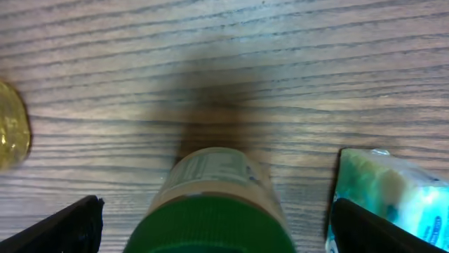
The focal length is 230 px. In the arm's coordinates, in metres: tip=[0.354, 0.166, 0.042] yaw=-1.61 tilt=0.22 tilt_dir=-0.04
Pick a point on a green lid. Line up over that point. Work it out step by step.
Green lid: at (215, 211)
Where the gripper would land: (222, 165)
Error right in the picture ≈ -0.003 m
Error up in the picture ≈ 0.014 m, ignoring height (the point only appears below the landing spot because of the viewpoint)
Picture right, in the arm's axes = (cos(yaw), sin(yaw)) = (cos(-1.61), sin(-1.61)) = (-0.039, -0.999)
Picture up, in the arm's axes = (-sin(yaw), cos(yaw)) = (0.999, -0.039)
Move = error right × picture right + error up × picture up = -0.003 × (-0.039, -0.999) + 0.014 × (0.999, -0.039) = (0.014, 0.002) m
Target = tip + move = (0.354, 0.166) + (0.014, 0.002) = (0.368, 0.168) m
Length of the move = √(0.014² + 0.002²) = 0.014 m
Lined up already (within 0.02 m)? 0.014 < 0.02, so yes
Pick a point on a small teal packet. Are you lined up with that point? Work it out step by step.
Small teal packet: at (392, 190)
Where the gripper would land: (222, 165)
Error right in the picture ≈ 0.075 m
Error up in the picture ≈ 0.006 m, ignoring height (the point only appears below the landing spot because of the viewpoint)
Picture right, in the arm's axes = (cos(yaw), sin(yaw)) = (cos(-1.61), sin(-1.61)) = (-0.039, -0.999)
Picture up, in the arm's axes = (-sin(yaw), cos(yaw)) = (0.999, -0.039)
Move = error right × picture right + error up × picture up = 0.075 × (-0.039, -0.999) + 0.006 × (0.999, -0.039) = (0.003, -0.075) m
Target = tip + move = (0.354, 0.166) + (0.003, -0.075) = (0.357, 0.091) m
Length of the move = √(0.003² + (-0.075)²) = 0.075 m
Lined up (within 0.02 m)? 0.075 ≥ 0.02, so no
